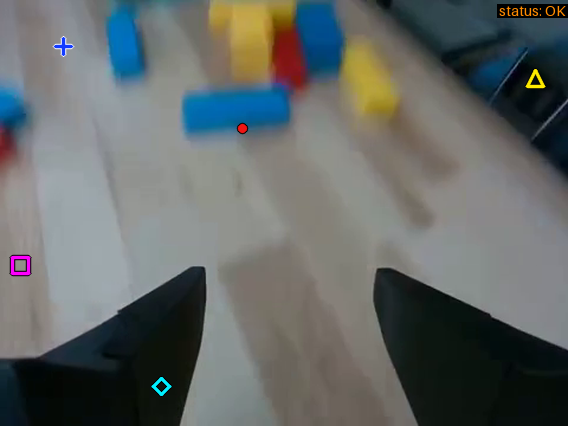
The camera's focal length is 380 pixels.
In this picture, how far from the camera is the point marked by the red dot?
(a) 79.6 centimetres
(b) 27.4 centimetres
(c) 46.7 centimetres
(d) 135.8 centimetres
b

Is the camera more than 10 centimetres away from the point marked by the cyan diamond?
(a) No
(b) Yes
a

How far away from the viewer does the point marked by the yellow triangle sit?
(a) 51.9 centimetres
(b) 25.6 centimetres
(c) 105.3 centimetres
b

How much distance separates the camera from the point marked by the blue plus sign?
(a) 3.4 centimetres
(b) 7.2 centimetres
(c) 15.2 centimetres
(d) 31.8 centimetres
d

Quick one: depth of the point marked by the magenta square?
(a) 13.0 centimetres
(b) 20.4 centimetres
b

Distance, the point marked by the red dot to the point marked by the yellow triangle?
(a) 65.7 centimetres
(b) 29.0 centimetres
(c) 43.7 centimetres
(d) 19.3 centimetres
d

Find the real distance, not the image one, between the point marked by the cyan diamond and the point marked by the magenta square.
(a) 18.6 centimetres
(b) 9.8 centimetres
a

